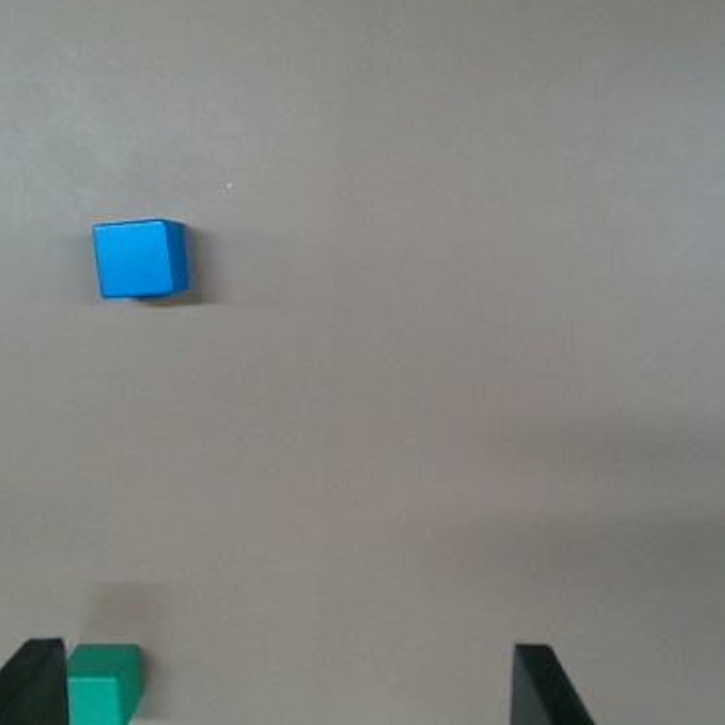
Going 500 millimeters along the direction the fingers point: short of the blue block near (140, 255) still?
no
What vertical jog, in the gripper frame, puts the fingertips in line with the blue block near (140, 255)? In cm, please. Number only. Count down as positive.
-10.6
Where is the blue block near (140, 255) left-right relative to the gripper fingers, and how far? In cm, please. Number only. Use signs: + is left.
12.1
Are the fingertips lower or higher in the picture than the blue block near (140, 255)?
lower
